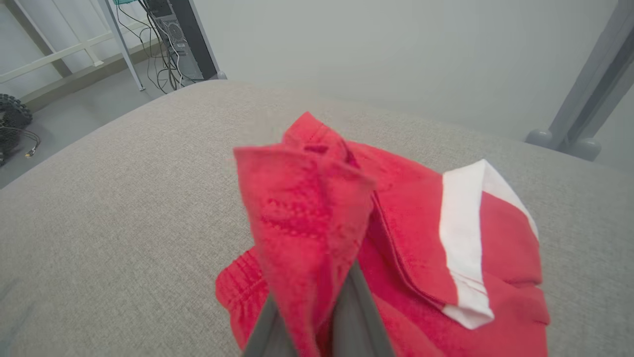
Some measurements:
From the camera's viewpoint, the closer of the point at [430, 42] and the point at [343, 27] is the point at [430, 42].
